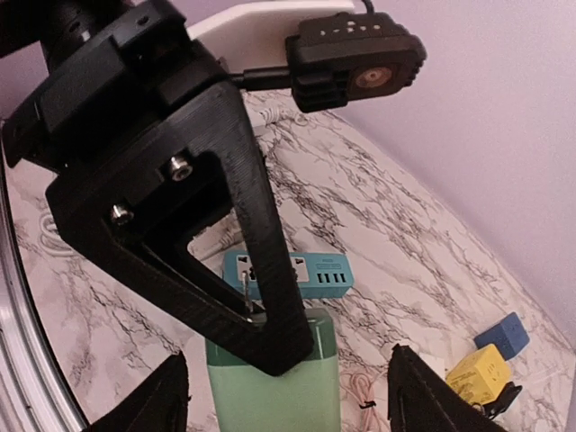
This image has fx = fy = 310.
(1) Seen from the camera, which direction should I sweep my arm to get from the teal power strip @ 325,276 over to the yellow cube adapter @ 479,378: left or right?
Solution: Right
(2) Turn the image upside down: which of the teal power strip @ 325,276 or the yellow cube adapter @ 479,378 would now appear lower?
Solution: The teal power strip
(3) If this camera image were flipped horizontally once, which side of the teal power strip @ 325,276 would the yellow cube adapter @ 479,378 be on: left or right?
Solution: Left
